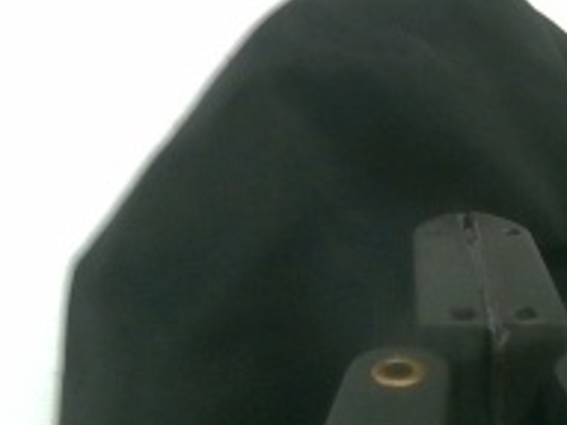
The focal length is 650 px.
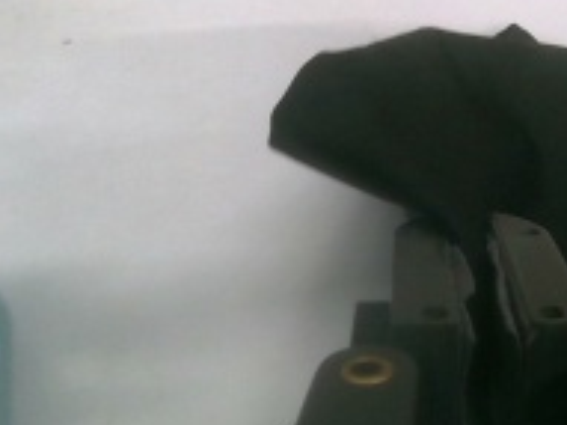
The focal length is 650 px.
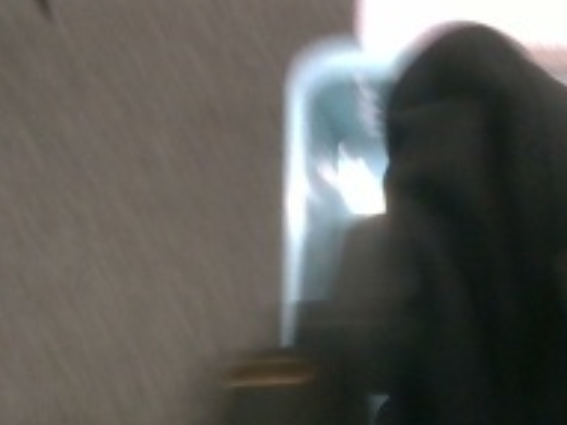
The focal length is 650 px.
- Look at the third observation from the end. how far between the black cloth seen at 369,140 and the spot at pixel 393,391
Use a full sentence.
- A string stretched from the black cloth seen at 369,140 to the spot at pixel 393,391 would measure 10 cm.
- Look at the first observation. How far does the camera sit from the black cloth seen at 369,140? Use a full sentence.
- The distance between the lens and the black cloth seen at 369,140 is 17 cm.
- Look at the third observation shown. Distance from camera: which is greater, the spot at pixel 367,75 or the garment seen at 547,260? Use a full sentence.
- Between the spot at pixel 367,75 and the garment seen at 547,260, the one lying at greater depth is the spot at pixel 367,75.
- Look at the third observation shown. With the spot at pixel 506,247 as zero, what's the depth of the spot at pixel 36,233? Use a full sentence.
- The distance from the camera to the spot at pixel 36,233 minus the distance to the spot at pixel 506,247 comes out to 93 cm.
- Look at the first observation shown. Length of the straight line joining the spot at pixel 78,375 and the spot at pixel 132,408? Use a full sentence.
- The 3D distance between the spot at pixel 78,375 and the spot at pixel 132,408 comes to 2 cm.
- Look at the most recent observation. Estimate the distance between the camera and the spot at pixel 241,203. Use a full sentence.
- The spot at pixel 241,203 has a depth from the camera of 99 cm.
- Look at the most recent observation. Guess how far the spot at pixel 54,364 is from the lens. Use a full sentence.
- The depth of the spot at pixel 54,364 is 100 cm.
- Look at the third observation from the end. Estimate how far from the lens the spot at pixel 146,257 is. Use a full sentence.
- The depth of the spot at pixel 146,257 is 15 cm.
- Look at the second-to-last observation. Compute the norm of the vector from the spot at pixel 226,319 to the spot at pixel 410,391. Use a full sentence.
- Measured point to point, the spot at pixel 226,319 and the spot at pixel 410,391 are 10 cm apart.
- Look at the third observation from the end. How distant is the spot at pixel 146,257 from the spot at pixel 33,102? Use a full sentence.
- The real-world distance between the spot at pixel 33,102 and the spot at pixel 146,257 is approximately 8 cm.
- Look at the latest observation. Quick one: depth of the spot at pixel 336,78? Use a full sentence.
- As far as I can tell, the spot at pixel 336,78 is 23 cm from the camera.
